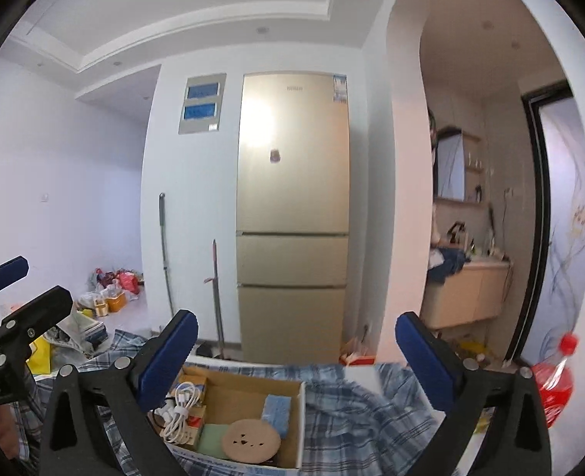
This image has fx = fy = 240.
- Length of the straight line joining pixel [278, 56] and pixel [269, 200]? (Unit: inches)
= 51.6
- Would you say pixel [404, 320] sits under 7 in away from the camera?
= Yep
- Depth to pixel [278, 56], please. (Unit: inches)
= 57.0
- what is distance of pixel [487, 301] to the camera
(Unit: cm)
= 117.3
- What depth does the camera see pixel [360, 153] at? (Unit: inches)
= 60.9
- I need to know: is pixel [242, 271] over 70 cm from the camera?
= Yep
